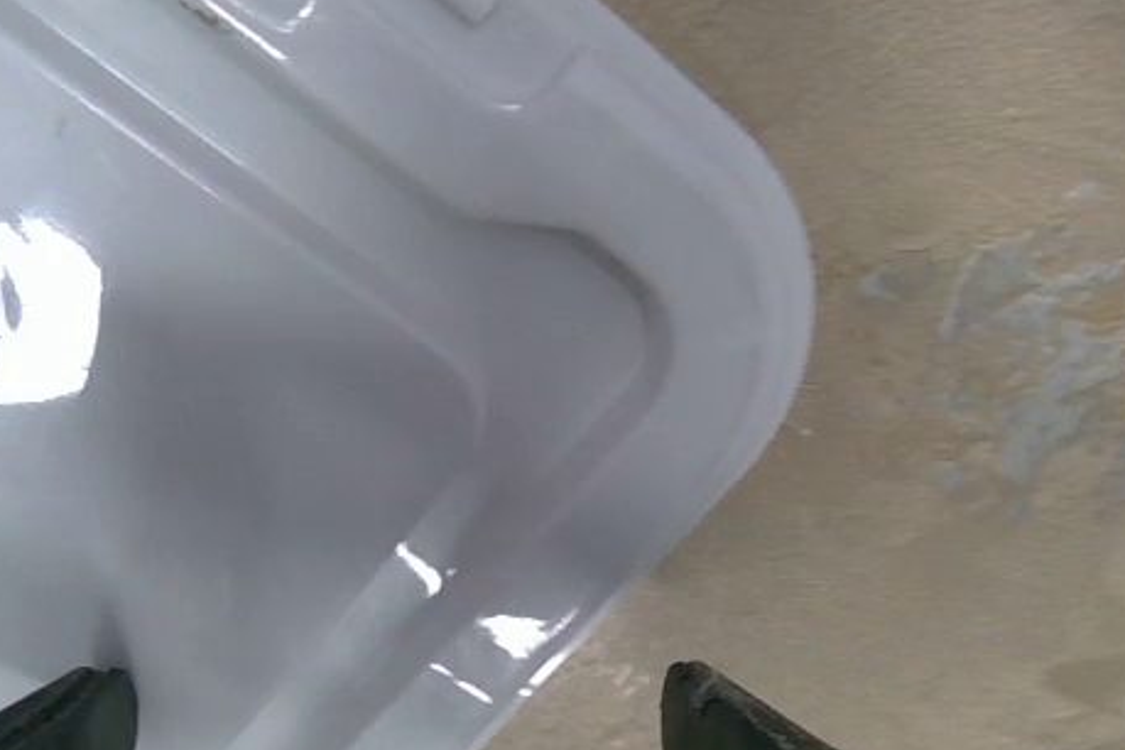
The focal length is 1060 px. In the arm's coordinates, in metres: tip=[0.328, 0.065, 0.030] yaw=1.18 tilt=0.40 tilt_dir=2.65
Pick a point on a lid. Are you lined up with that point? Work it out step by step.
Lid: at (126, 290)
Spot straight below the gripper: (394, 665)
Gap right in the picture ≈ -0.031 m
Gap up in the picture ≈ 0.055 m
Picture right, in the arm's axes = (cos(yaw), sin(yaw)) = (cos(1.18), sin(1.18)) = (0.381, 0.925)
Picture up, in the arm's axes = (-sin(yaw), cos(yaw)) = (-0.925, 0.381)
Move = gap right × picture right + gap up × picture up = -0.031 × (0.381, 0.925) + 0.055 × (-0.925, 0.381) = (-0.063, -0.008) m
Goal = tip + move = (0.328, 0.065) + (-0.063, -0.008) = (0.265, 0.057) m
Length of the move = √((-0.063)² + (-0.008)²) = 0.064 m
Lined up (within 0.02 m)? 0.064 ≥ 0.02, so no
